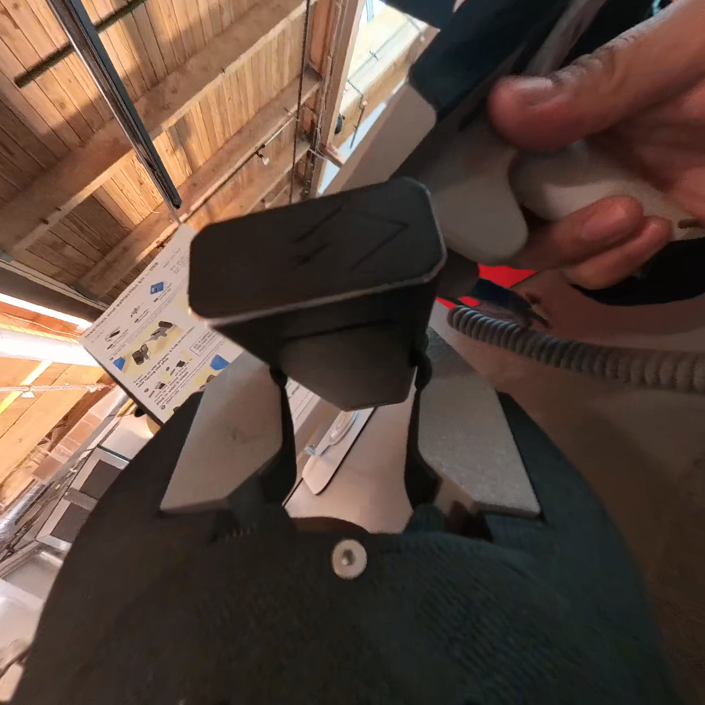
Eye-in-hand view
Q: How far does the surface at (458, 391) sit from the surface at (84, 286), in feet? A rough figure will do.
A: Roughly 16 feet in a straight line.
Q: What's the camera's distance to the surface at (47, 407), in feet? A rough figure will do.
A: About 14 feet from the camera.
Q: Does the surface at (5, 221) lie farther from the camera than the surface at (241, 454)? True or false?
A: True.
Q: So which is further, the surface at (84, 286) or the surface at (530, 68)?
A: The surface at (84, 286) lies farther out.
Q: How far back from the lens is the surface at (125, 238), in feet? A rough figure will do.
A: 12 feet from the camera.
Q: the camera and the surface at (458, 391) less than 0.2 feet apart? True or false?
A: False.
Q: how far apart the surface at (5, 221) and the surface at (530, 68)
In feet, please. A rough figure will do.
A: approx 12 feet
